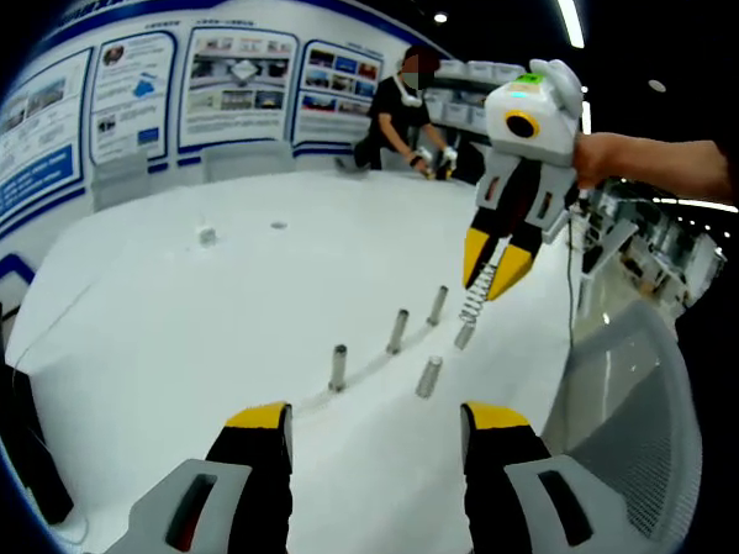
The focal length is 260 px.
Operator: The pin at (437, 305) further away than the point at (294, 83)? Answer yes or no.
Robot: No.
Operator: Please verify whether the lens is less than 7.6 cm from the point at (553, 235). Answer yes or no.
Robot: No.
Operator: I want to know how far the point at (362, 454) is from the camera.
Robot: 18.5 cm.
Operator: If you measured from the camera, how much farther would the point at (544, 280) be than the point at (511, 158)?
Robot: 35.8 cm.
